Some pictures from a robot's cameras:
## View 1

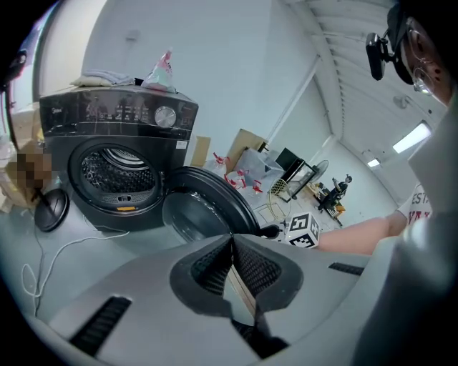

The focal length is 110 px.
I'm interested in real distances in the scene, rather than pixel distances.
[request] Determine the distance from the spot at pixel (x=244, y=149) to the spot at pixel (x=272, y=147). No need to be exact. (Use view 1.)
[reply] Roughly 0.8 m
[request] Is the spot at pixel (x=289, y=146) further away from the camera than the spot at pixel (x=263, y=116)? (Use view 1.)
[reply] Yes
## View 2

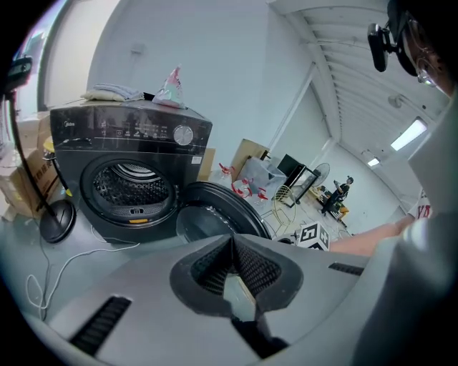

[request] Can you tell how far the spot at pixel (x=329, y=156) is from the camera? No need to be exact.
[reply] Roughly 3.6 m
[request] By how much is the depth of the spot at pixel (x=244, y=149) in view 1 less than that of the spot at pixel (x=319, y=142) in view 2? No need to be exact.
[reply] 1.4 m
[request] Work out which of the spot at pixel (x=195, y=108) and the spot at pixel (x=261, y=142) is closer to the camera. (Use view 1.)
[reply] The spot at pixel (x=195, y=108)
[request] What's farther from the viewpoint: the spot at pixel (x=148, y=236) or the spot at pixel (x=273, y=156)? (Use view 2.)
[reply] The spot at pixel (x=273, y=156)
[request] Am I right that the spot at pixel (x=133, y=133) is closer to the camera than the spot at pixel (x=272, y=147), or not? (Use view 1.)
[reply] Yes
